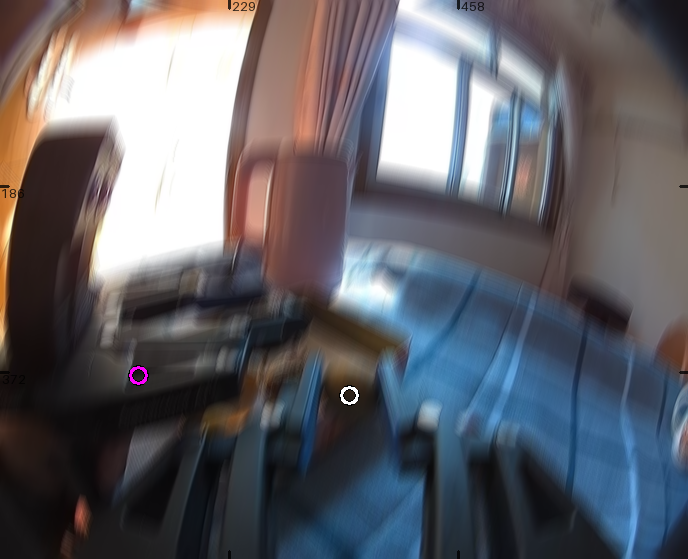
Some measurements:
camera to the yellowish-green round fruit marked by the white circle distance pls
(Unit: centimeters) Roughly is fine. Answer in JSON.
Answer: {"value_cm": 10}
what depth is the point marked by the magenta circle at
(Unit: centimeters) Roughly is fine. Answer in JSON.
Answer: {"value_cm": 7}
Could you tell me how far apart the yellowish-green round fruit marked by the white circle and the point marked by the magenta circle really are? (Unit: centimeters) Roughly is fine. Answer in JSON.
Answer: {"value_cm": 8}
